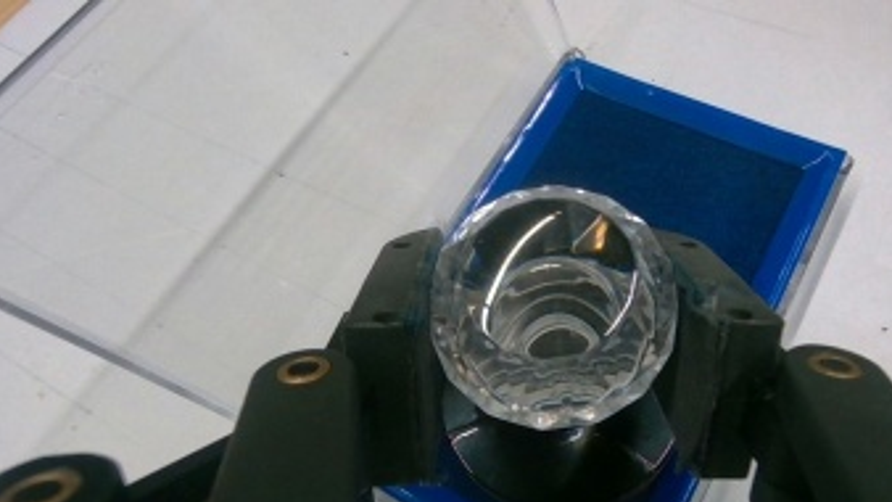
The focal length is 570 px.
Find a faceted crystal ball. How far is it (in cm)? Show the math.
Position in the image: (552, 289)
Endpoints: (552, 188), (552, 426)
Apparent size = 426 − 188 = 238 px
Physical size ≈ 4.2 cm
Depth = focal length × physical size / apparent size = 570 × 4.2 / 238 = 10.1 cm
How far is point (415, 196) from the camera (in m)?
0.18
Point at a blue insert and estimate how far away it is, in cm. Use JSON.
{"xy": [727, 180], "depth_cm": 15.2}
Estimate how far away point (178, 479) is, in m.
0.07
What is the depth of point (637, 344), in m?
0.10
